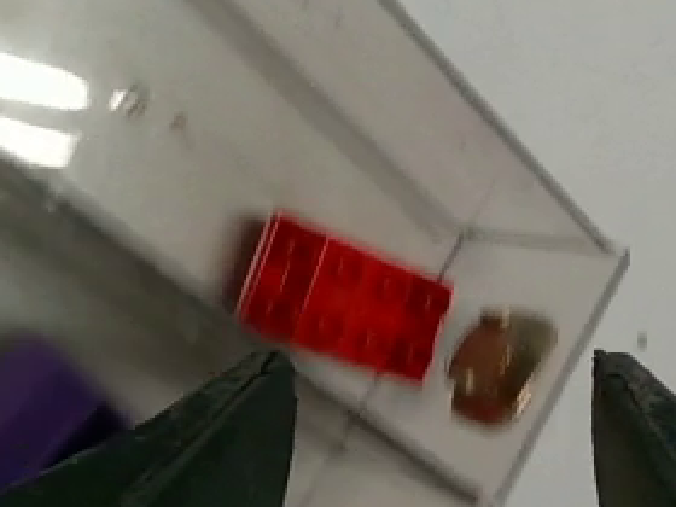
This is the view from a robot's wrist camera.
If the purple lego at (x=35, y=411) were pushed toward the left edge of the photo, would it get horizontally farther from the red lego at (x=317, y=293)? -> Yes
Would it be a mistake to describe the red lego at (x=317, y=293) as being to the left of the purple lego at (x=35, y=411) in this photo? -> Yes
